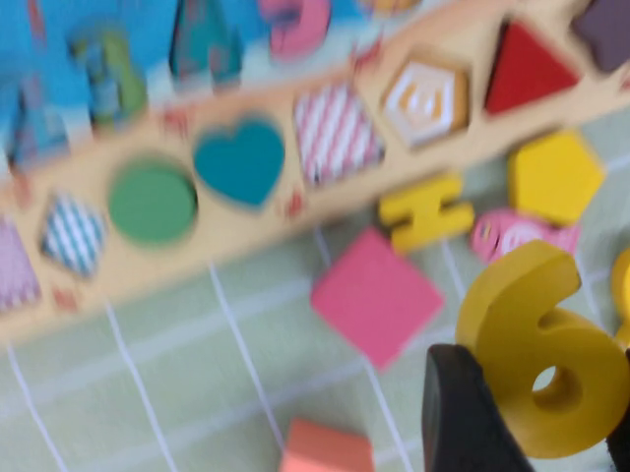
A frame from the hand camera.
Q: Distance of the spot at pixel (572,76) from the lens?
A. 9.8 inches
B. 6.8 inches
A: A. 9.8 inches
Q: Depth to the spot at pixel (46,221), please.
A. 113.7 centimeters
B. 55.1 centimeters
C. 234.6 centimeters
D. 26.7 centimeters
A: D. 26.7 centimeters
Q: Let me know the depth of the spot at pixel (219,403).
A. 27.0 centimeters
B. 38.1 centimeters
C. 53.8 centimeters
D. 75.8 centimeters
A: A. 27.0 centimeters
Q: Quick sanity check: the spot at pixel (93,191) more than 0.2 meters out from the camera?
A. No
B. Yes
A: B. Yes
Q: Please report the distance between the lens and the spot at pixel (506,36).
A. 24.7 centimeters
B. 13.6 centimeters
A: A. 24.7 centimeters
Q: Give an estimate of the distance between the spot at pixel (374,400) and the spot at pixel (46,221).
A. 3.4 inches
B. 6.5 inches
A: B. 6.5 inches
